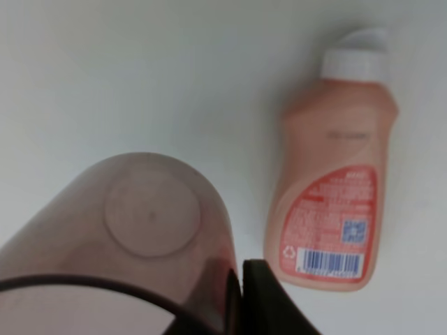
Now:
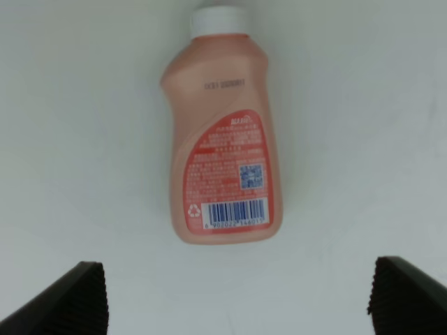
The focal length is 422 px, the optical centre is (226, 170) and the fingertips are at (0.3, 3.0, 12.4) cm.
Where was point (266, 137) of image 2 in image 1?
[377, 195]
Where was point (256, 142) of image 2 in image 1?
[367, 199]
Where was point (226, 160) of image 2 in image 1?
[333, 212]
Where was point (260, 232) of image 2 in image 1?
[349, 285]
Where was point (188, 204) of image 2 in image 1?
[285, 245]
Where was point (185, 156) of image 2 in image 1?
[291, 199]
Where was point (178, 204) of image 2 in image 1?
[274, 242]
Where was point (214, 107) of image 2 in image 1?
[332, 157]
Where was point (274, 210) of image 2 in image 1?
[368, 266]
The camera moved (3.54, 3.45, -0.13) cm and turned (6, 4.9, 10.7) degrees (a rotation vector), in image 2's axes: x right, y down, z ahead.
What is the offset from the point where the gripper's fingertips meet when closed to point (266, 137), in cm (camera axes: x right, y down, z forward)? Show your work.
Same point in image 1: (377, 195)
Lens distortion: small
With the camera's turn undone = (377, 195) rotated by (-6, -4.9, -10.7) degrees = (345, 213)
Shift in x = 345 - 266 = 79 px
Pixels from centre = 345 - 226 = 119 px
Depth = (focal length * move right - pixels from centre * move ahead) / shift = (422 * 3.54 - 119 * (-0.13)) / 79 = (1493.88 - (-15.47)) / 79 = 1509.35 / 79 = 19.1 cm
Right of the camera = (x - centre x) * depth / focal length = (266 - 226) * 19.1 / 422 = 1.8 cm
Down from the camera = (y - centre y) * depth / focal length = (137 - 170) * 19.1 / 422 = -1.5 cm
From the fingertips = (right, down, depth) - fingertips = (1.8, -1.5, 19.1) - (0.3, 3.0, 12.4) = (1.5, -4.5, 6.7) cm
Between the fingers? no
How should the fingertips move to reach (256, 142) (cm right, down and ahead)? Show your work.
Same point in image 1: (367, 199)
Lens distortion: small
With the camera's turn undone = (367, 199) rotated by (-6, -4.9, -10.7) degrees = (336, 219)
Shift in x = 336 - 256 = 80 px
Pixels from centre = 336 - 226 = 110 px
Depth = (focal length * move right - pixels from centre * move ahead) / shift = (422 * 3.54 - 110 * (-0.13)) / 80 = (1493.88 - (-14.3)) / 80 = 1508.18 / 80 = 18.9 cm
Right of the camera = (x - centre x) * depth / focal length = (256 - 226) * 18.9 / 422 = 1.3 cm
Down from the camera = (y - centre y) * depth / focal length = (142 - 170) * 18.9 / 422 = -1.3 cm
From the fingertips = (right, down, depth) - fingertips = (1.3, -1.3, 18.9) - (0.3, 3.0, 12.4) = (1.0, -4.3, 6.5) cm
Between the fingers? no
